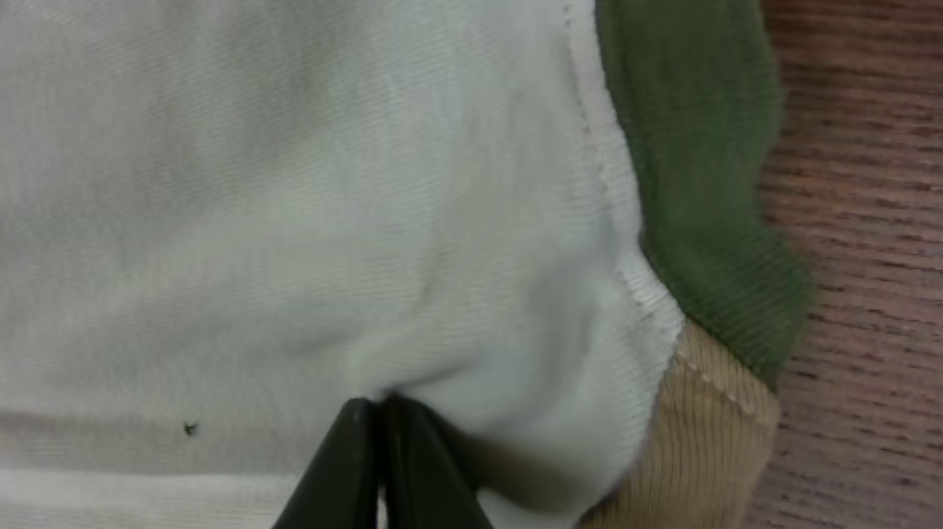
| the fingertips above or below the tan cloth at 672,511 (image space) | above |
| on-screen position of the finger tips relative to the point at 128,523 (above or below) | above |
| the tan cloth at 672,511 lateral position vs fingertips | right 1.5 in |
